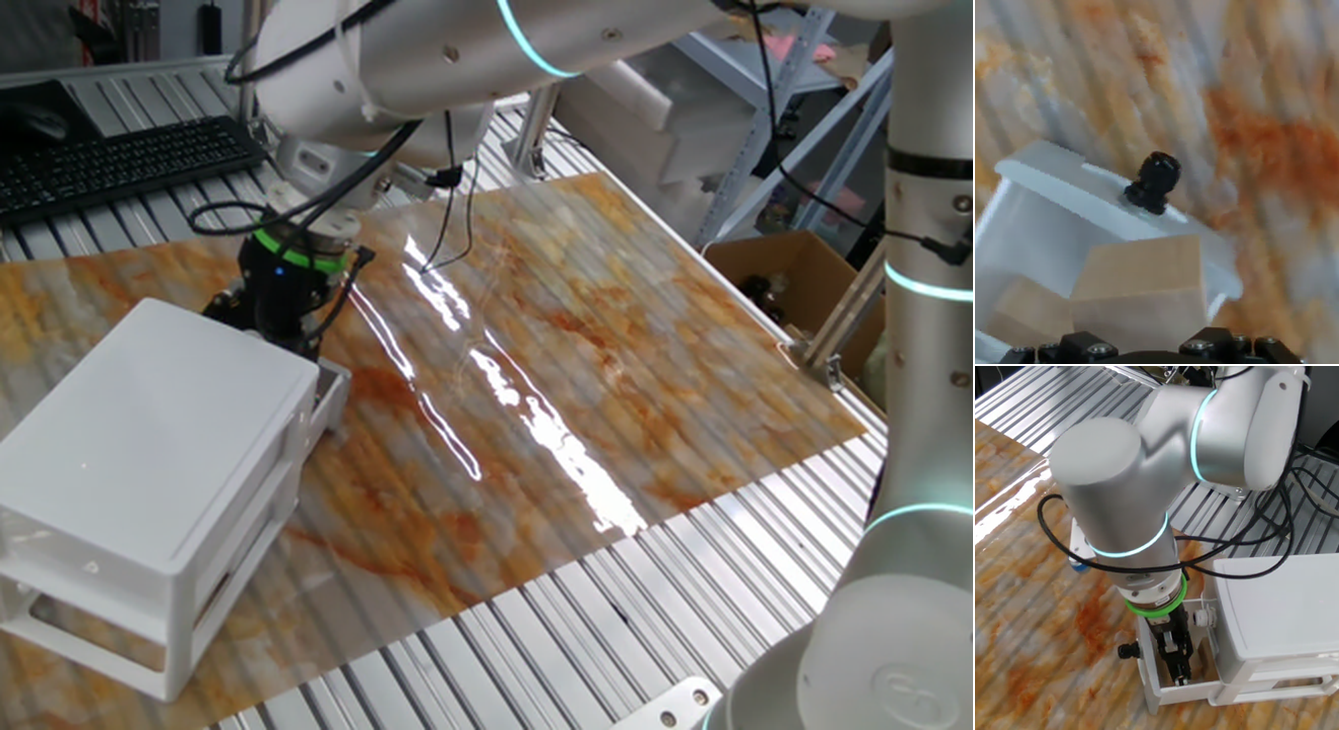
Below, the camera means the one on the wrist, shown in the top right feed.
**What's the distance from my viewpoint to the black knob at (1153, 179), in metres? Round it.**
approx. 0.34 m

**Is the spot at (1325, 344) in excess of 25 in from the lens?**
no

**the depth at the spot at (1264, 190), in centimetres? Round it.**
approx. 42 cm

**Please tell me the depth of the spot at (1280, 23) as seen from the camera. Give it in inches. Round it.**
approx. 16 in

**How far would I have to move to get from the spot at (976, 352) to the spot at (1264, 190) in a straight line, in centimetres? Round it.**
approx. 23 cm

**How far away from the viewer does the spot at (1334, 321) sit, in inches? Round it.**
approx. 18 in

